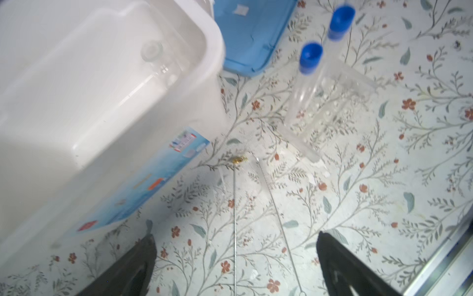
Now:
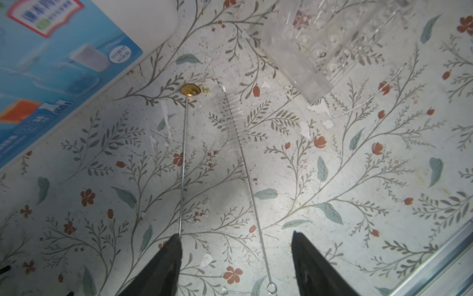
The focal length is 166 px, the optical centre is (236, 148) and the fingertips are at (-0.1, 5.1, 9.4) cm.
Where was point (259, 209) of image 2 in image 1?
[287, 235]
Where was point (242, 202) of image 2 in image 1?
[275, 231]
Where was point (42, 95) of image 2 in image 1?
[166, 174]
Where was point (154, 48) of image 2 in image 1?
[214, 138]
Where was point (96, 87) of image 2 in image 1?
[185, 164]
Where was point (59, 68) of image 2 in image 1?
[177, 161]
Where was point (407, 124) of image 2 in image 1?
[381, 170]
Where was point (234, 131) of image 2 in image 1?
[265, 183]
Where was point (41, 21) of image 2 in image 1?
[179, 146]
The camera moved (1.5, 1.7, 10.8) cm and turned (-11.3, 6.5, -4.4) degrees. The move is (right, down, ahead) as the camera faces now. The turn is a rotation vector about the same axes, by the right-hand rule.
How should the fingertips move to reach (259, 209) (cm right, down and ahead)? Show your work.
Match in image 1: (287, 235)
Lens distortion: small, but non-square pixels can throw off triangulation
Depth ≈ 16.9 cm
Right of the camera ≈ 2.3 cm
Down from the camera ≈ 5.8 cm
From the fingertips = (right, down, depth) - fingertips = (2.3, 5.8, 16.9) - (-0.1, 5.1, 9.4) = (2.4, 0.7, 7.5) cm
Would closing now pinch that exact spot? no
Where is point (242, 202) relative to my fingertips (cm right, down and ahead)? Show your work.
Match in image 1: (275, 231)
Lens distortion: small
Corrected for the turn = (275, 231) rotated by (11.3, -6.5, 4.4) degrees = (249, 194)
Disparity in y = 194 - 202 = -8 px, too small to triangulate
Depth ≈ 16.9 cm
Right of the camera ≈ 0.6 cm
Down from the camera ≈ 5.2 cm
From the fingertips = (right, down, depth) - fingertips = (0.6, 5.2, 16.9) - (-0.1, 5.1, 9.4) = (0.7, 0.1, 7.5) cm
Would closing now pinch that exact spot? no
